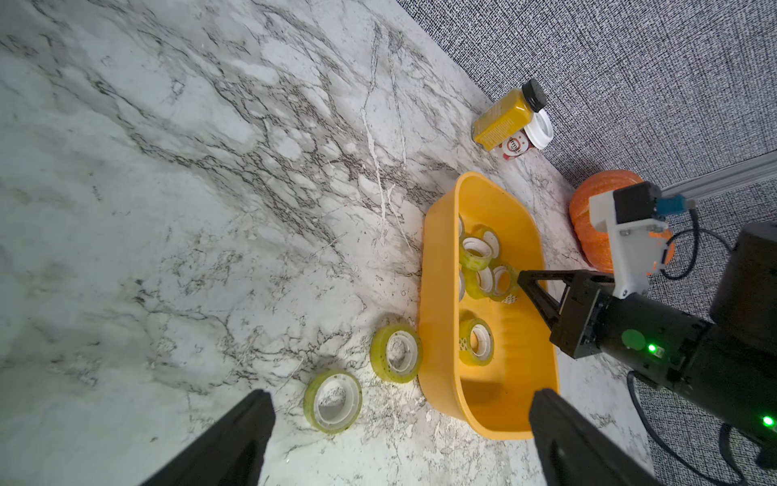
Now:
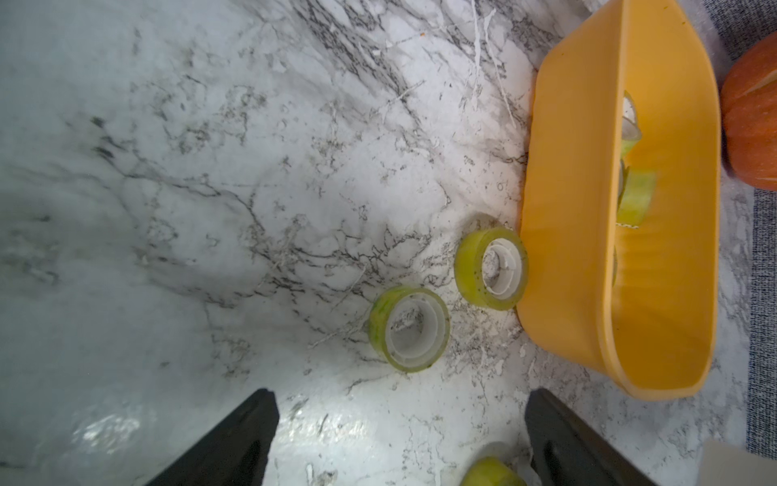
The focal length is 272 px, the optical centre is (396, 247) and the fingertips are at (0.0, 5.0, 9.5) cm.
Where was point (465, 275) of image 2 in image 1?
[376, 359]
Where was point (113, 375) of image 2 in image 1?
[119, 449]
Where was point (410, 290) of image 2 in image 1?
[333, 373]
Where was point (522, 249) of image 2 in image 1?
[416, 337]
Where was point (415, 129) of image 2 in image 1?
[340, 262]
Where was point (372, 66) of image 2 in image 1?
[312, 228]
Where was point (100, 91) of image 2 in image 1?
[143, 264]
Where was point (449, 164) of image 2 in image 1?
[365, 282]
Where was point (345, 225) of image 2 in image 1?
[290, 330]
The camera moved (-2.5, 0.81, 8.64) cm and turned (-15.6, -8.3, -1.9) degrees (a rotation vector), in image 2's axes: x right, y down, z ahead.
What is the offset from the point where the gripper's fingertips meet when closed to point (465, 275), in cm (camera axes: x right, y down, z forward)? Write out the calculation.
In image 1: (376, 359)
Lens distortion: small
Corrected for the turn = (376, 359) rotated by (15.6, 8.3, 1.9) degrees = (413, 279)
Parallax in x = 413 - 465 = -52 px
Pixels from centre = 413 - 396 = 17 px
Depth = (focal length * move right - pixels from centre * move ahead) / parallax = (272 * (-2.5) - 17 * 8.64) / (-52) = (-680 - 146.88) / (-52) = -826.88 / (-52) = 15.9 cm
Right of the camera = (x - centre x) * depth / focal length = (465 - 396) * 15.9 / 272 = 4.0 cm
Down from the camera = (y - centre y) * depth / focal length = (275 - 247) * 15.9 / 272 = 1.6 cm
Offset = (right, down, depth) - fingertips = (4.0, 1.6, 15.9) - (0.0, 5.0, 9.5) = (4.0, -3.4, 6.4) cm
Between the fingers? no
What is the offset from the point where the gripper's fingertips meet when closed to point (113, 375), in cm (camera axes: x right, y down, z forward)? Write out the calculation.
In image 1: (119, 449)
Lens distortion: small
Corrected for the turn = (119, 449) rotated by (15.6, 8.3, 1.9) degrees = (213, 330)
Parallax in x = 213 - 113 = 100 px
Pixels from centre = 213 - 396 = -183 px
Depth = (focal length * move right - pixels from centre * move ahead) / parallax = (272 * (-2.5) - (-183) * 8.64) / 100 = (-680 - (-1581.12)) / 100 = 901.12 / 100 = 9.0 cm
Right of the camera ~ -9.4 cm
Down from the camera ~ 4.0 cm
Offset = (right, down, depth) - fingertips = (-9.4, 4.0, 9.0) - (0.0, 5.0, 9.5) = (-9.4, -1.0, -0.5) cm
Between the fingers? no
